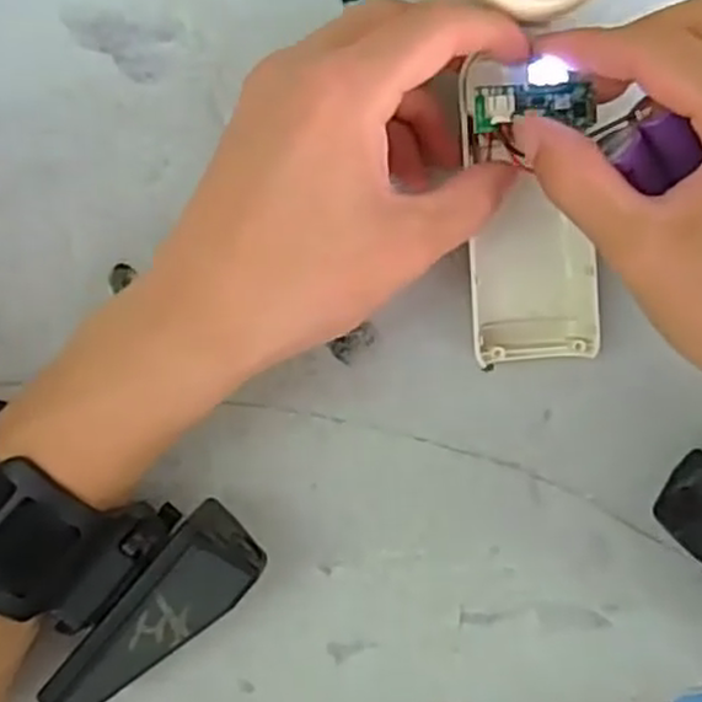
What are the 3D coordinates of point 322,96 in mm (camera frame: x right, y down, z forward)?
(-7, -67, 225)

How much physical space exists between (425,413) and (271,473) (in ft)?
0.19

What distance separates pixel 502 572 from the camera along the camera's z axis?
301mm

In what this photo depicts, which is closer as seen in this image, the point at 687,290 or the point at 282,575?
the point at 687,290

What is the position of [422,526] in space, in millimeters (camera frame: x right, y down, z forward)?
(25, 60, 301)

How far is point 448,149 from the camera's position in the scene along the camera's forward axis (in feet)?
0.95

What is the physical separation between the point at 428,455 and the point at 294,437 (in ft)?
0.15

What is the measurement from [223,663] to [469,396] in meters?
0.12

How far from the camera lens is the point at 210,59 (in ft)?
0.95

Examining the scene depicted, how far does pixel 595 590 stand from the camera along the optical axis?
1.001ft

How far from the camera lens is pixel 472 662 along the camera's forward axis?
30.1cm

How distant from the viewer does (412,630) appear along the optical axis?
0.30 metres

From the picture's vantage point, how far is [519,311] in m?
0.30

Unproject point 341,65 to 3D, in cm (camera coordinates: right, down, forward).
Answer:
(-0.3, -7.8, 23.3)

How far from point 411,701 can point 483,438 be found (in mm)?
92

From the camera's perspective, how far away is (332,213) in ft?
0.76

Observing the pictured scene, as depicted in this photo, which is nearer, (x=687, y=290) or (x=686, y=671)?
(x=687, y=290)

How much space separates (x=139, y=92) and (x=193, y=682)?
0.644 ft

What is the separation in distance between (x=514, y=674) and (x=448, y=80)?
205 millimetres

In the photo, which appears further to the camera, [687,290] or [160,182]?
[160,182]

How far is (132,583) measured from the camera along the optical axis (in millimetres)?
252
